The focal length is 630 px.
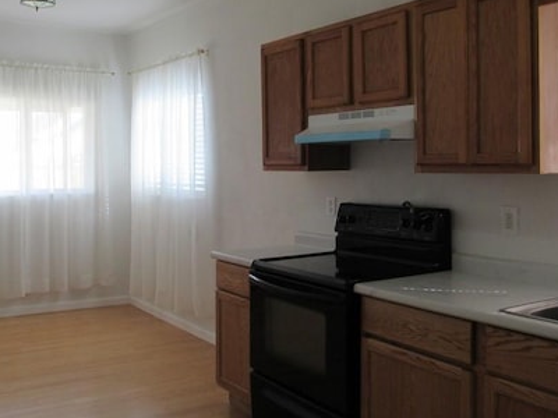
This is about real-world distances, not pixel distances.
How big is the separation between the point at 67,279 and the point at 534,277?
4.46 metres

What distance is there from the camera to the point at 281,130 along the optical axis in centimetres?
362

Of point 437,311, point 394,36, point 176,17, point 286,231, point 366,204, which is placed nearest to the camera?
point 437,311

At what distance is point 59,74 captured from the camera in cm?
578

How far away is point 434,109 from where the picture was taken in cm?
270

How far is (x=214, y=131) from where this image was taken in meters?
4.77

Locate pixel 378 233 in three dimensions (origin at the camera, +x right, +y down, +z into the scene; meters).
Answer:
(0.50, 0.12, 3.26)

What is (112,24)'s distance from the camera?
5755 millimetres

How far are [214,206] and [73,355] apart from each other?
4.90 feet

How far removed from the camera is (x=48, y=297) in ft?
19.7

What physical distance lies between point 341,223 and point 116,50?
369 centimetres

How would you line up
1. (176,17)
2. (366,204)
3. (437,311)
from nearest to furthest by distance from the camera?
(437,311), (366,204), (176,17)

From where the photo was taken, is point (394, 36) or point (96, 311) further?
point (96, 311)

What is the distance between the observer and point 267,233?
14.1 feet

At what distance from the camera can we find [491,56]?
247cm

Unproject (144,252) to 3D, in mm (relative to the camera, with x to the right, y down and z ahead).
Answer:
(-1227, 398, 5739)

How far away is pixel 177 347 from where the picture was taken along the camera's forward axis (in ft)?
15.9

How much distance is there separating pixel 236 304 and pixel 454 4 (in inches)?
74.9

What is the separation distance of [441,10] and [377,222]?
111cm

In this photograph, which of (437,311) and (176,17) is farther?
(176,17)

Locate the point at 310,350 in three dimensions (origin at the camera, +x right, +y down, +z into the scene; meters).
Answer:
(0.14, 0.63, 2.88)

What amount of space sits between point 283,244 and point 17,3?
299 cm
